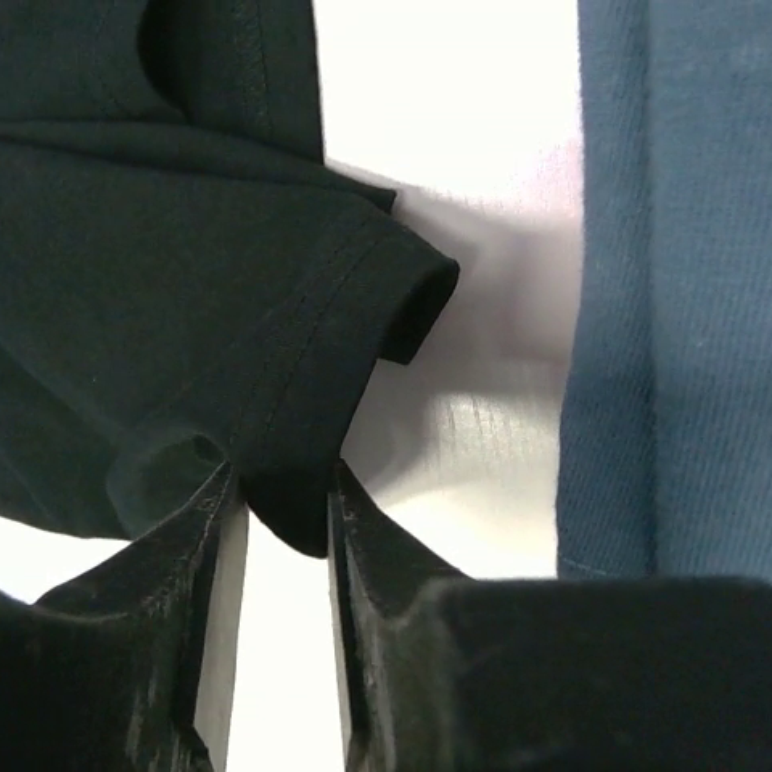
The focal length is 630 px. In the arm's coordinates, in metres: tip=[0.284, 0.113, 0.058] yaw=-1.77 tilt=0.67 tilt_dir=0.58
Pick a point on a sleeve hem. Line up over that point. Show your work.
Sleeve hem: at (324, 354)
Spot straight below the gripper: (285, 472)
Gap right in the picture ≈ 0.008 m
Gap up in the picture ≈ 0.028 m
Picture right, in the arm's axes = (cos(yaw), sin(yaw)) = (cos(-1.77), sin(-1.77)) = (-0.198, -0.980)
Picture up, in the arm's axes = (-sin(yaw), cos(yaw)) = (0.980, -0.198)
Move = gap right × picture right + gap up × picture up = 0.008 × (-0.198, -0.980) + 0.028 × (0.980, -0.198) = (0.026, -0.013) m
Goal = tip + move = (0.284, 0.113) + (0.026, -0.013) = (0.310, 0.100) m
Length of the move = √(0.026² + (-0.013)²) = 0.029 m
Already lined up (within 0.02 m)? 0.029 ≥ 0.02, so no
